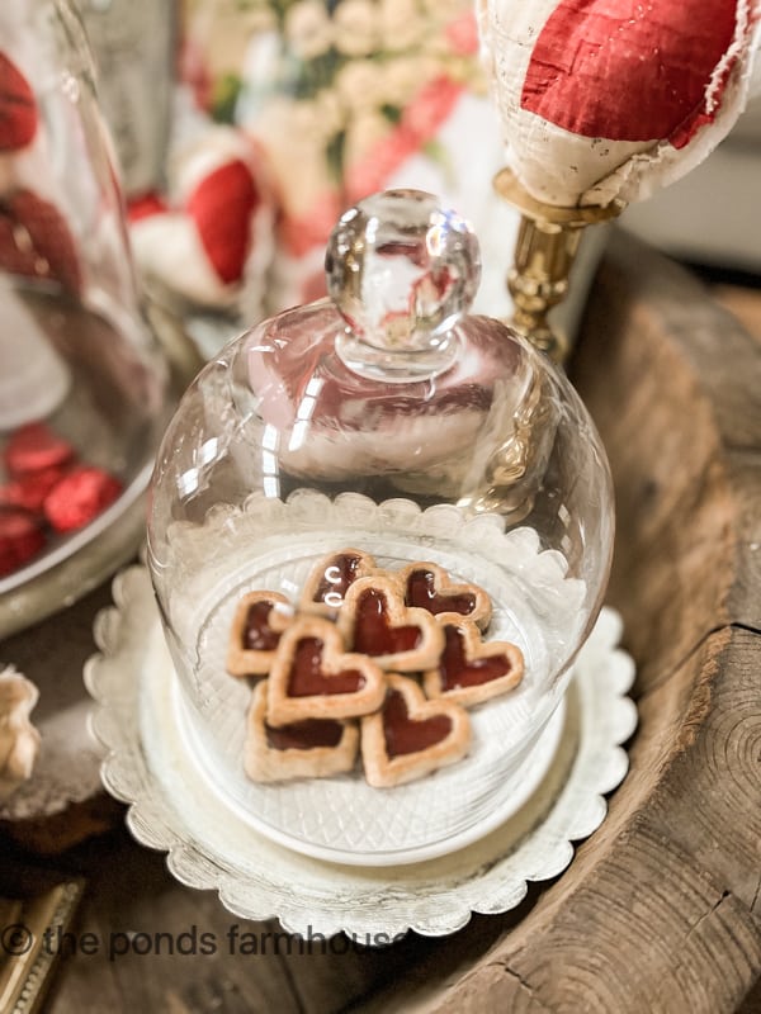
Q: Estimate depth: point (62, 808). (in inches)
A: Roughly 22.7in from the viewpoint.
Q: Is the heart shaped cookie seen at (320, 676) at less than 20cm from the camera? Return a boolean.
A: false
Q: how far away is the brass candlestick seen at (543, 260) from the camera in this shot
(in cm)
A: Roughly 59.6cm.
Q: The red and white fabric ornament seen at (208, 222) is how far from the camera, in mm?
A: 736mm or so.
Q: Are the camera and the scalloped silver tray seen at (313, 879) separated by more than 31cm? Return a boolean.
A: true
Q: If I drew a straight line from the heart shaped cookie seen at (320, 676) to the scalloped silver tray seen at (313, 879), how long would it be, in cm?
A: Close to 7.6cm.
